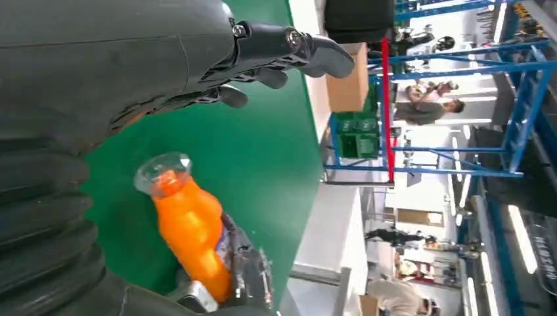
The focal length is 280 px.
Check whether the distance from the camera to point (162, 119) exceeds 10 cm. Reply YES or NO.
YES.
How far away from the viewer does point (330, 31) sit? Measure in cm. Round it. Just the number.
93
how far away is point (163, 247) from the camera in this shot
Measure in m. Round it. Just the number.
0.32
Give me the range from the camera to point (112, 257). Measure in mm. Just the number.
266
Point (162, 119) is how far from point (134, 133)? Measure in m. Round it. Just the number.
0.04
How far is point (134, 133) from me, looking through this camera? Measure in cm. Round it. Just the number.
29
